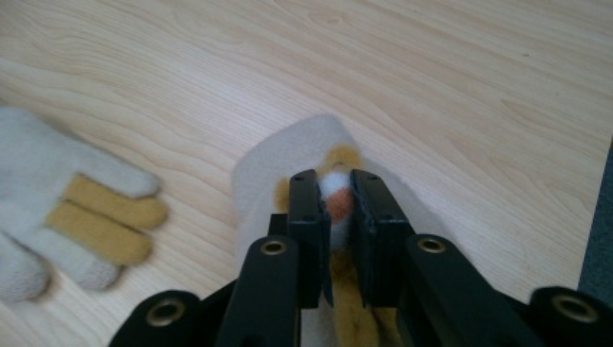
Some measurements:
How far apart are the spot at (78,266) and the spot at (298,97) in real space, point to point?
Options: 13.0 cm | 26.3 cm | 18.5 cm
18.5 cm
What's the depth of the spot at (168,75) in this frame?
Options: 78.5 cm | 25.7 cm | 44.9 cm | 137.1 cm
25.7 cm
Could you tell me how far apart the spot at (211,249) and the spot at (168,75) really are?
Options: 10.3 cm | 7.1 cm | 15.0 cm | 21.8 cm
15.0 cm
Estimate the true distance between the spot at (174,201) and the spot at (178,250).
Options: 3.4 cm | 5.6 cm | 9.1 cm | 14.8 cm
3.4 cm
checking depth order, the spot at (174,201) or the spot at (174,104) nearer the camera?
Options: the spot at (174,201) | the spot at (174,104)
the spot at (174,201)
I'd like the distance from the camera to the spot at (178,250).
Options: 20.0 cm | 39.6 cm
20.0 cm
